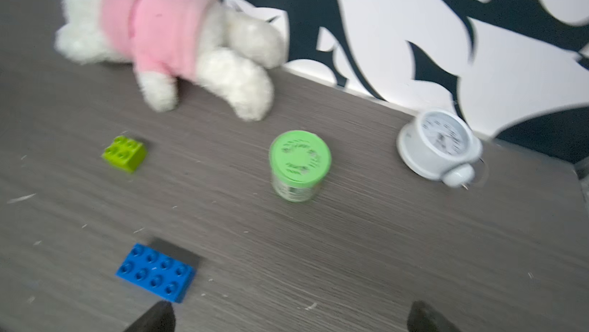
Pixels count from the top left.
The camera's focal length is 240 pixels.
Q: Along the direction of approach, how far does the lime green studded brick at (126,153) lie ahead of the tips?
A: 206mm
Q: Relative to my gripper, is the lime green studded brick at (126,153) on the left or the right?
A: left
Q: How far to go forward till I'm level with the small square blue plastic brick at (149,269)?
A: 107mm
Q: Looking at the image, how far left or right of the fingertips is the small square blue plastic brick at (149,269)?
A: left by 144mm
